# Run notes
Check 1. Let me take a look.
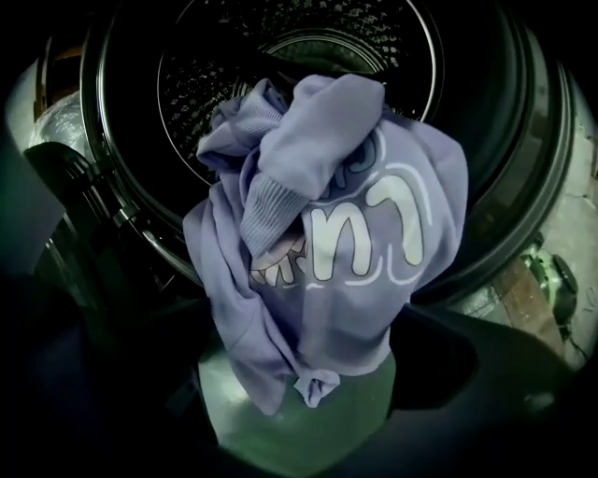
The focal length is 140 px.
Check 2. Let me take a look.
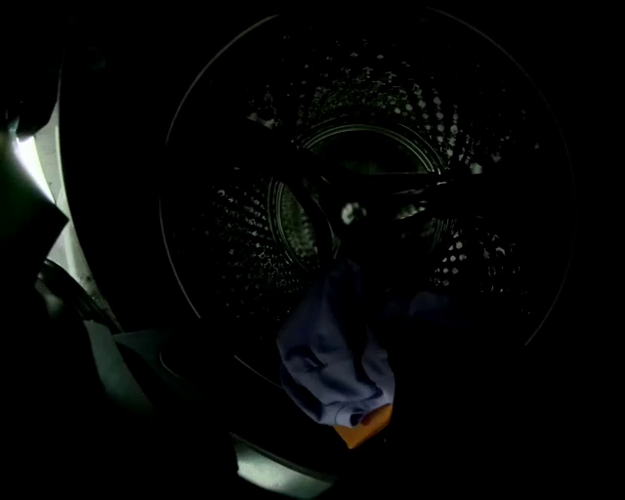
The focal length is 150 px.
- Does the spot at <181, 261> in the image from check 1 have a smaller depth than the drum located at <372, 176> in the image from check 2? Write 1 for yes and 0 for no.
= 1
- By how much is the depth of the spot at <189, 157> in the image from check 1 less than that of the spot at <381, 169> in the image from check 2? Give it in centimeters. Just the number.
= 7.5
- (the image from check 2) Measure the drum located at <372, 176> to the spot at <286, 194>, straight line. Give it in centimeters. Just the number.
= 25.7
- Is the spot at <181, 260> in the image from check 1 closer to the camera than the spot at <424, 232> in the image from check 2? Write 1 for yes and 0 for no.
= 1
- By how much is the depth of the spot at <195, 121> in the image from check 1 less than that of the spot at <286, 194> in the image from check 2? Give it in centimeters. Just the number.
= 19.3
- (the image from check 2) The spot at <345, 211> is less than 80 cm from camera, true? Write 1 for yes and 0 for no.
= 1
